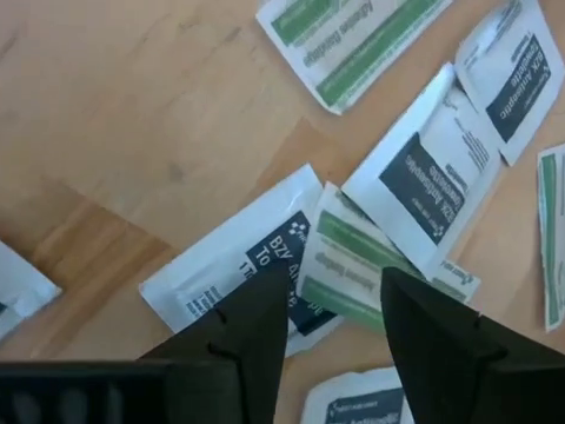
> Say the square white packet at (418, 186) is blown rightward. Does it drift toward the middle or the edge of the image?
the edge
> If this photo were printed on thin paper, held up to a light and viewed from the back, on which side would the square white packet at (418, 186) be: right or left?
left
